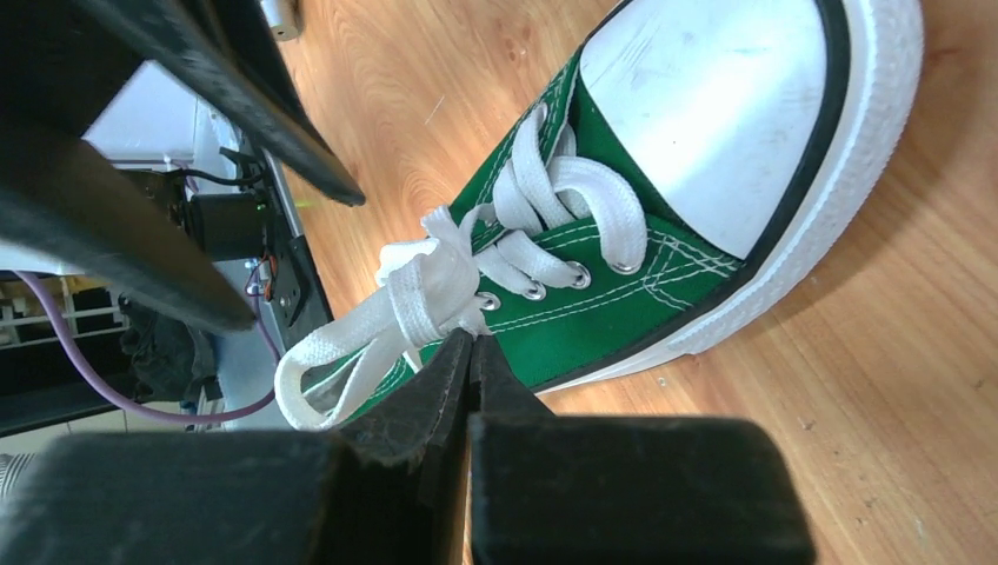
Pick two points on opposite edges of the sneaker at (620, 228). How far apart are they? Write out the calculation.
Real span ≈ 8.4 cm
Edges: (514, 126), (730, 333)
Span in pixels = √((730 - 514)² + (333 - 126)²) = 299 px
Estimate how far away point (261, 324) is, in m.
0.53
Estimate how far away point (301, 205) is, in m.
0.43
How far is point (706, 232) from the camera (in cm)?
11.8
